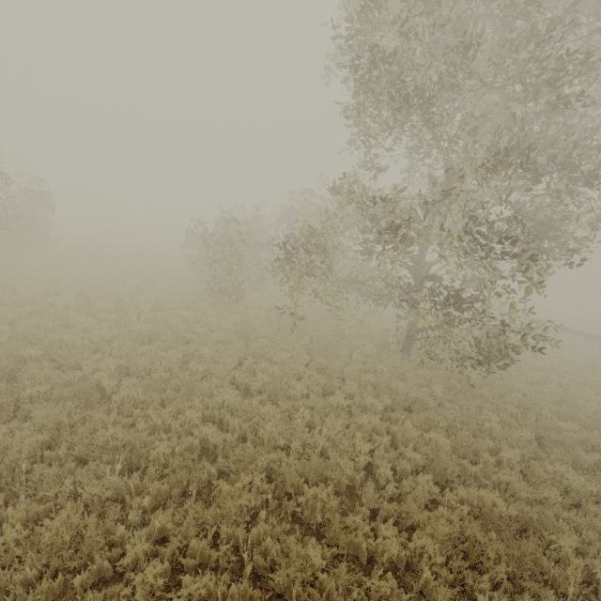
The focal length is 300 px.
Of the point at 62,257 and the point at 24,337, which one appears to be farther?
the point at 62,257

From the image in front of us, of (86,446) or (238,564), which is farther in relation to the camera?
(86,446)

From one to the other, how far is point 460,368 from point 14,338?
15226 millimetres

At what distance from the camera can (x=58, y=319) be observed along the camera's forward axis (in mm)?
10484

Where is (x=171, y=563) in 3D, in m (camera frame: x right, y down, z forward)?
(-1.80, 3.68, 4.20)

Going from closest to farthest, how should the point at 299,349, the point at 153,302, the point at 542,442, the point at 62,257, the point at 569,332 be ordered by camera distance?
the point at 542,442 < the point at 299,349 < the point at 153,302 < the point at 62,257 < the point at 569,332

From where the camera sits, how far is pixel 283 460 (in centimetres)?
608

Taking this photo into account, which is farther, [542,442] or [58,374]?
[542,442]

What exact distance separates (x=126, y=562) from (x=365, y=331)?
482 inches

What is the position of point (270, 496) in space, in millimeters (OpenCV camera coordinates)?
(-510, 3377, 5184)

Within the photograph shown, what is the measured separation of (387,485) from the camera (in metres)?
6.00

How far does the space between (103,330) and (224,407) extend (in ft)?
19.0

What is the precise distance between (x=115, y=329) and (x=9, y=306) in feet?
13.4

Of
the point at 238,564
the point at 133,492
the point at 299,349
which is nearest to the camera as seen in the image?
the point at 238,564

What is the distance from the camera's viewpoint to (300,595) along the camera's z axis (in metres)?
3.99

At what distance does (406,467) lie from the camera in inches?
262

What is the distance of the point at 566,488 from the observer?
7191mm

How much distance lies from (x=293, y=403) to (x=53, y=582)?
17.0 feet

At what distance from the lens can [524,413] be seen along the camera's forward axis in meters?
9.96

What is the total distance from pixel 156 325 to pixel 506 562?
11.7m

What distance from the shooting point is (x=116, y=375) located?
8219 mm
